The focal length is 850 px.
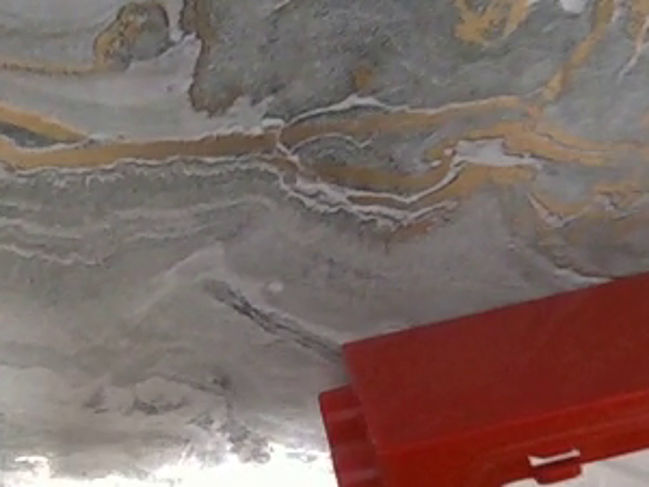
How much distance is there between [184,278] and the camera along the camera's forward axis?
10.9cm

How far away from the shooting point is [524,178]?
0.363 feet

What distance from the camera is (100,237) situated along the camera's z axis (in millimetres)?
107

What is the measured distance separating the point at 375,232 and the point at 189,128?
27 mm

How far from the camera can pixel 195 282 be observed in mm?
109

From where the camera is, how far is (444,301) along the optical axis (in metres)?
0.11

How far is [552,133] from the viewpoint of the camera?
110 mm

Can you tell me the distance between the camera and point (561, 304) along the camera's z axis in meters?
0.11

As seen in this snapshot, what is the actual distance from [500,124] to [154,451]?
6.3 cm

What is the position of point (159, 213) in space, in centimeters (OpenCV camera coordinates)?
(-2.1, -0.4, 10.7)

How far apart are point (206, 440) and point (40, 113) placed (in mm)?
47

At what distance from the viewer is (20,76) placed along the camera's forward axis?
0.10 metres

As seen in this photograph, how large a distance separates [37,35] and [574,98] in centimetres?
6.6

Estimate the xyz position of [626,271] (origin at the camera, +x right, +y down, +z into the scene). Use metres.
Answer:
(0.041, 0.004, 0.115)

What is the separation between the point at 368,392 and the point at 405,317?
0.02 metres

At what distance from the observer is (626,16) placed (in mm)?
107

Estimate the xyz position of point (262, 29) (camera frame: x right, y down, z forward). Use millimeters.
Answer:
(-7, -25, 103)

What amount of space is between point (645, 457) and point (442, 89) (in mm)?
62
